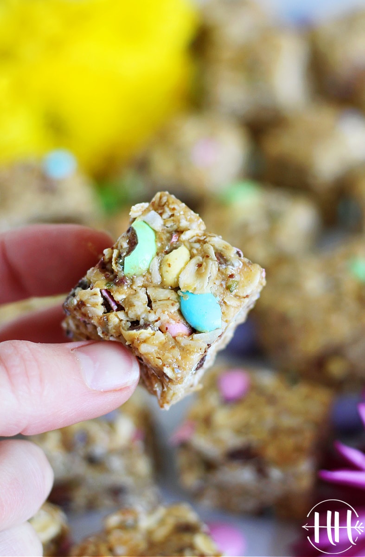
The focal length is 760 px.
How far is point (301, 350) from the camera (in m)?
0.253
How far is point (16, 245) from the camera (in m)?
0.200
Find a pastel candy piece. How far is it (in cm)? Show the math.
Position in the image: (141, 250)
Endpoints: (134, 274), (147, 224)
Size in the image = sqrt((147 - 134)^2 + (274 - 224)^2) = 52 px
Actual size: about 1.1 cm
Depth = focal length * actual size / size in the image = 760 * 1.1 / 52 = 16.1 cm
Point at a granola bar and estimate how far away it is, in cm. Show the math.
Position in the image: (166, 295)
Endpoints: (142, 379), (197, 215)
Size in the image = sqrt((197 - 142)^2 + (379 - 215)^2) = 173 px
Actual size: about 3.6 cm
Depth = focal length * actual size / size in the image = 760 * 3.6 / 173 = 15.8 cm
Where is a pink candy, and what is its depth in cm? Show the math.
Position in the image: (233, 384)
Endpoints: (224, 399), (243, 370)
Size in the image = sqrt((243 - 224)^2 + (399 - 370)^2) = 35 px
Actual size: about 1.1 cm
Depth = focal length * actual size / size in the image = 760 * 1.1 / 35 = 23.9 cm
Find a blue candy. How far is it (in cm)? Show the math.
Position in the image: (201, 311)
Endpoints: (181, 294), (220, 327)
Size in the image = sqrt((220 - 181)^2 + (327 - 294)^2) = 51 px
Actual size: about 1.0 cm
Depth = focal length * actual size / size in the image = 760 * 1.0 / 51 = 14.9 cm
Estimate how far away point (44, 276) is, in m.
0.204
